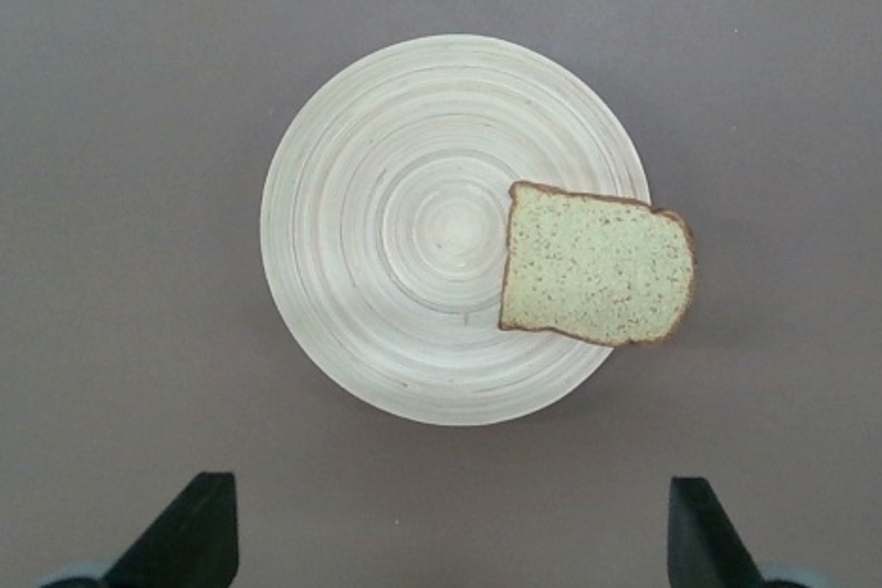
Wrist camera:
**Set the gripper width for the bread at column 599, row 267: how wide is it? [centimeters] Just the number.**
13.9

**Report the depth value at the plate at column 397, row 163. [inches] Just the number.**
22.6

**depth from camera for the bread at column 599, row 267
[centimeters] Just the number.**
53.7

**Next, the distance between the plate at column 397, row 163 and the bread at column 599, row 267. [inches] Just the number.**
6.9

